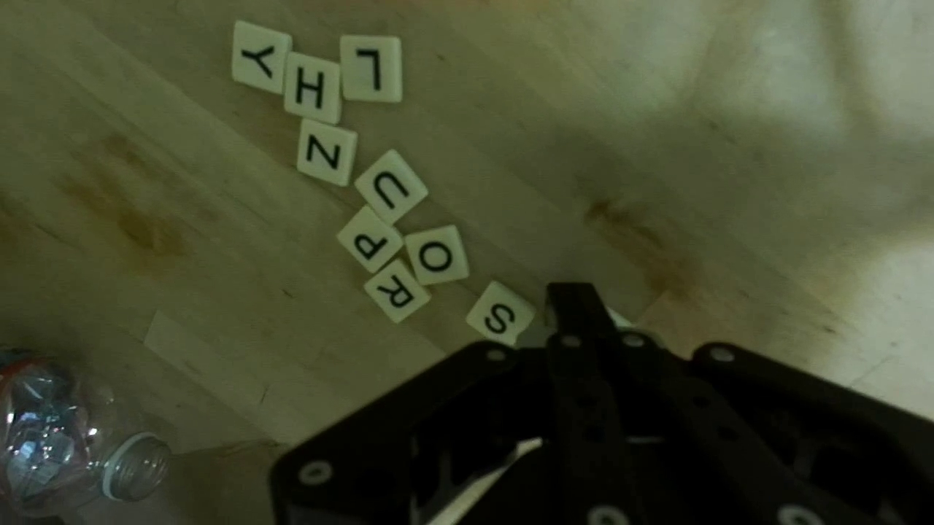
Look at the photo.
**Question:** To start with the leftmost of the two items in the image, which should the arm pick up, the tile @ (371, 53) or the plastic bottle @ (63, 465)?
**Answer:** the plastic bottle

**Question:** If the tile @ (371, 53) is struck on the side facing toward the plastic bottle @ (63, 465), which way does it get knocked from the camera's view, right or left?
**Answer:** right

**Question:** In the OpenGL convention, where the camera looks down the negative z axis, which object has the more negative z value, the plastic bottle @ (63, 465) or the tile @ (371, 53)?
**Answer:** the plastic bottle

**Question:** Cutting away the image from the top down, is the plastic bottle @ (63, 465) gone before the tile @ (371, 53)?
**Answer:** no

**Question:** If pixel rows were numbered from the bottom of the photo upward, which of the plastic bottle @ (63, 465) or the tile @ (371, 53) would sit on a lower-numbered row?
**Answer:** the plastic bottle

